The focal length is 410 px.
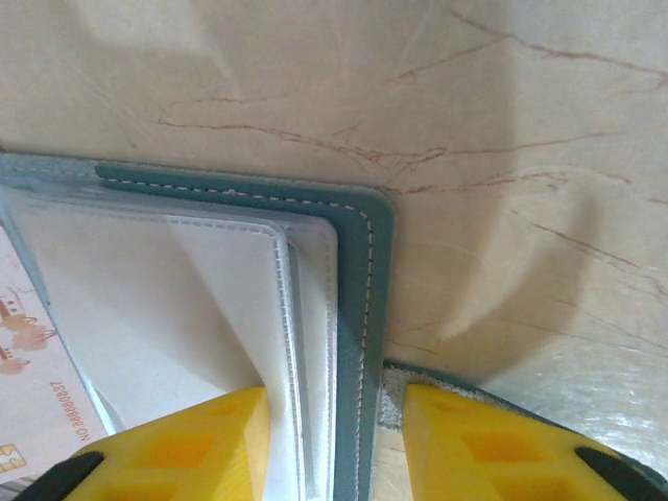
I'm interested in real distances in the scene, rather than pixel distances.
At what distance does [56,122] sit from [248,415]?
0.067m

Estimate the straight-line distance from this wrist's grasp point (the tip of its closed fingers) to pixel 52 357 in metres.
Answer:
0.073

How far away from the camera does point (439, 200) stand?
2.64 inches

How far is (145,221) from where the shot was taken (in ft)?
0.244

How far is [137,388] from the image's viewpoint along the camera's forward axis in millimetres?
102

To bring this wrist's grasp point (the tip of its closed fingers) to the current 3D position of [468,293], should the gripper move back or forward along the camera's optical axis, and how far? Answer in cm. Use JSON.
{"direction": "back", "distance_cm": 1.8}

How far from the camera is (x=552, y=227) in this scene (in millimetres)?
64

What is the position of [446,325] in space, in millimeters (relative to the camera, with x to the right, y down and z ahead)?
(23, 14, 80)

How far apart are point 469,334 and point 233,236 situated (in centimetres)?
4.9

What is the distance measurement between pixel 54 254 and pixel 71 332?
0.023 metres

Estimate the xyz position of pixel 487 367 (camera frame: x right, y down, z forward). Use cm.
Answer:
(3.2, 2.4, 8.3)

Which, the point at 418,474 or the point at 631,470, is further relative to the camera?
the point at 418,474

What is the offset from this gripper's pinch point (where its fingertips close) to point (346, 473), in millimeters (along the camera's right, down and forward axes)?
(3, 23, 15)

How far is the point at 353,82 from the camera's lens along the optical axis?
0.061m

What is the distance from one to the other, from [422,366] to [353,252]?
0.033 m

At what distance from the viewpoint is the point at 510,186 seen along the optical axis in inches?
2.47

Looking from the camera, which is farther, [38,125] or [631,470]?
[38,125]

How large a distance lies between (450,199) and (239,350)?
0.168 feet

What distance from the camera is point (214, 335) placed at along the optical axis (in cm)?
8.4

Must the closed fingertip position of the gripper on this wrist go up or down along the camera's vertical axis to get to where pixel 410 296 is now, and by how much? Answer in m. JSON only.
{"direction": "up", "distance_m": 0.026}

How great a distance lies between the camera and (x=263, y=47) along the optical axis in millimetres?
61

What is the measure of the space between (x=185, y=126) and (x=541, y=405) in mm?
89

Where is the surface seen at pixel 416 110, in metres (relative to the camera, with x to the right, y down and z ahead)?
(0.013, -0.021, 0.060)

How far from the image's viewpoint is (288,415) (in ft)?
0.303
